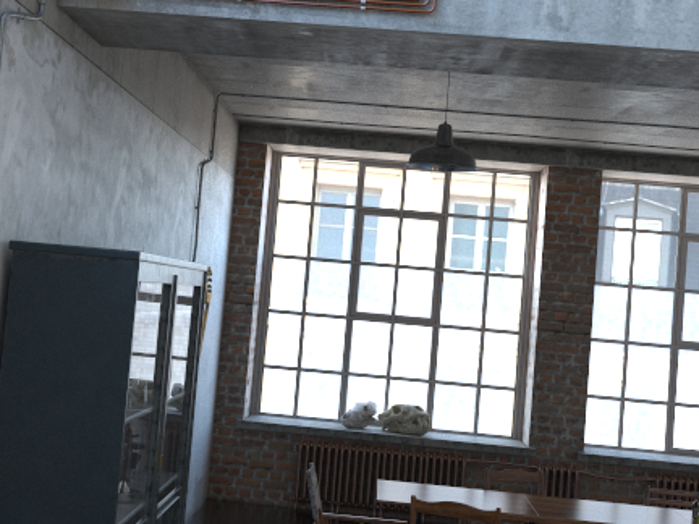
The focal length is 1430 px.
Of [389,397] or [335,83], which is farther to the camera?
[389,397]

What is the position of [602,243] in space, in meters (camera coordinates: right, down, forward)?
(2.71, -0.21, 15.64)

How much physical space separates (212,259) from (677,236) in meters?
5.61

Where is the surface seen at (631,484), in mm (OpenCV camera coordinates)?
(2821, 2219, 14790)

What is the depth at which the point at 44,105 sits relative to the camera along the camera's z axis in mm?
6580

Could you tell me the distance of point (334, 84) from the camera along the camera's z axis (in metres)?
11.7

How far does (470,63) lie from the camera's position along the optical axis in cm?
736

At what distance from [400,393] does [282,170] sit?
8.98 ft

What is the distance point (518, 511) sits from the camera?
375 inches

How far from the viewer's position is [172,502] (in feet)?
26.1

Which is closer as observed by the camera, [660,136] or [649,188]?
[660,136]

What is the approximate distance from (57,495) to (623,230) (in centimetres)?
1052

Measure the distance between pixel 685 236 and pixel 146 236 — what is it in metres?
7.68

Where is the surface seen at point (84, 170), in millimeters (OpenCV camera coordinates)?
(-1413, -486, 7584)

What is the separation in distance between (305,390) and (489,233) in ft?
8.60

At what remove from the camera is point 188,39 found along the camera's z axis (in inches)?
287

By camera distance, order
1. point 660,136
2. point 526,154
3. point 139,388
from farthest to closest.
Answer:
point 526,154, point 660,136, point 139,388

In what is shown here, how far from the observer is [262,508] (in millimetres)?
14556

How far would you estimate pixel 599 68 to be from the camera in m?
7.21

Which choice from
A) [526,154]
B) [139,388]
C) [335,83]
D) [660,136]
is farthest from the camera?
[526,154]

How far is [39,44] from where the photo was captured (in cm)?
638

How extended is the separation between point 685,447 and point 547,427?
1729 mm
